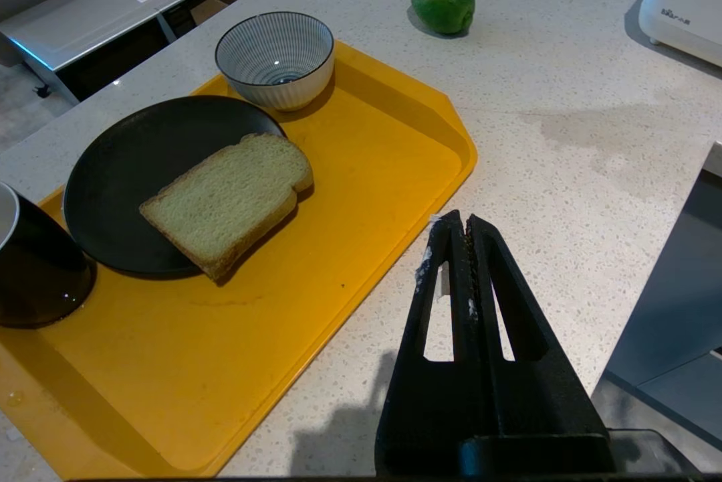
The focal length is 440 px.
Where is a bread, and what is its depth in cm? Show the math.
Pixel: (230, 197)
Edges: (176, 247), (287, 139)
Span in the image = sqrt((287 - 176)^2 + (247 - 139)^2) = 155 px
Physical span: about 13.4 cm
Depth = focal length * physical span / span in the image = 440 * 13.4 / 155 = 38.0 cm
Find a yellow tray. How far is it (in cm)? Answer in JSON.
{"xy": [370, 168], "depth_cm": 43.6}
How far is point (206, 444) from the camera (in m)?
0.31
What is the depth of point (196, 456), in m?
0.31
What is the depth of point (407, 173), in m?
0.43
